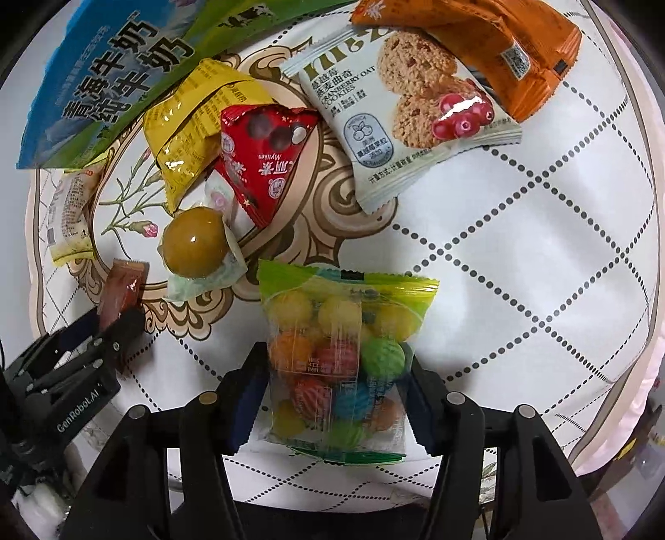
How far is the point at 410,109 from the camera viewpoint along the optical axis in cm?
8.1

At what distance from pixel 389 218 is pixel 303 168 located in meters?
0.050

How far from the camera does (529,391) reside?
0.092 meters

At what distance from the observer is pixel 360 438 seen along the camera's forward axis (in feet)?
0.285

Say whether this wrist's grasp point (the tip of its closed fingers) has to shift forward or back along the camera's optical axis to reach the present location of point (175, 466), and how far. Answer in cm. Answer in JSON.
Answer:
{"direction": "forward", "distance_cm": 3.3}

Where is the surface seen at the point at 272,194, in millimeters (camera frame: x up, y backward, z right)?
(42, -117, -28)

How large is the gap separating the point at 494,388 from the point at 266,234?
0.445ft

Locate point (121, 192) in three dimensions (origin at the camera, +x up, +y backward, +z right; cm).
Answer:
(7.5, -15.5, -17.9)

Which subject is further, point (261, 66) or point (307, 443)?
point (261, 66)

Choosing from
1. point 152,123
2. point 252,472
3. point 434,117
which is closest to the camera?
point 434,117

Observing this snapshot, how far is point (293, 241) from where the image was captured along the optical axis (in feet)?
0.397

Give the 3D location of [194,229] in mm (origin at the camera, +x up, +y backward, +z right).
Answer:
(25, -113, -67)

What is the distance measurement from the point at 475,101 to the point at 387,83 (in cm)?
3.7

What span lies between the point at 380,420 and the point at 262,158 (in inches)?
4.83

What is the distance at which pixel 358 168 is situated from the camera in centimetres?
9.9

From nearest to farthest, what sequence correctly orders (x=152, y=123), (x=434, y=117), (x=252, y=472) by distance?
(x=434, y=117), (x=152, y=123), (x=252, y=472)

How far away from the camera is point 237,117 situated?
89mm

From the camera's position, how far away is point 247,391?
81mm

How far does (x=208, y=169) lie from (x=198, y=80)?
63 millimetres

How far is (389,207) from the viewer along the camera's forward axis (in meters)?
0.107

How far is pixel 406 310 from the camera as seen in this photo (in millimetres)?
94

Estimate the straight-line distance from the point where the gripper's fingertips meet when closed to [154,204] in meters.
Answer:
0.153

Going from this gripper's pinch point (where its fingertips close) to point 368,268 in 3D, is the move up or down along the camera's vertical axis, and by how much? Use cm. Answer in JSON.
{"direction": "up", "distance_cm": 4.2}

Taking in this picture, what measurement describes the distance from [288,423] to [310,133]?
134mm

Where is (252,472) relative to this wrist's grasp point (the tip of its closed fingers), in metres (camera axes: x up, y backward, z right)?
(-0.115, -0.025, -0.063)

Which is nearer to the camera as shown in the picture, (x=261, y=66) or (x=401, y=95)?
(x=401, y=95)
